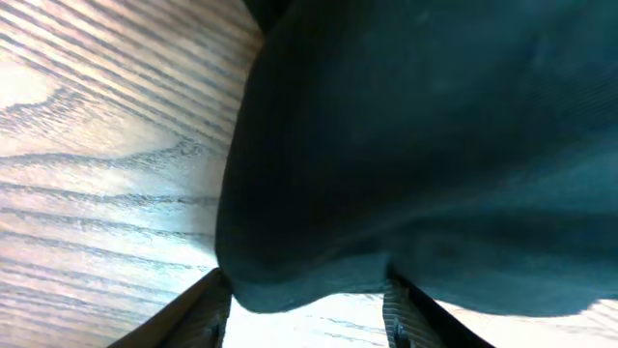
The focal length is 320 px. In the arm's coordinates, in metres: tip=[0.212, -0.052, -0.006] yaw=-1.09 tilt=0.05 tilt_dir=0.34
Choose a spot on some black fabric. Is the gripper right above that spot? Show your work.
Black fabric: pixel (423, 164)
Going straight down, the gripper lands at: (307, 285)
Gap right in the picture ≈ 0.030 m
Gap up in the picture ≈ 0.040 m
Picture right, in the arm's axes = (cos(yaw), sin(yaw)) = (cos(-1.09), sin(-1.09)) = (0.462, -0.887)
Picture up, in the arm's axes = (-sin(yaw), cos(yaw)) = (0.887, 0.462)
Move = gap right × picture right + gap up × picture up = 0.030 × (0.462, -0.887) + 0.040 × (0.887, 0.462) = (0.049, -0.008) m
New position = tip + move = (0.212, -0.052) + (0.049, -0.008) = (0.261, -0.060) m
Length of the move = √(0.049² + (-0.008)²) = 0.050 m
Lined up (within 0.02 m)? 0.050 ≥ 0.02, so no
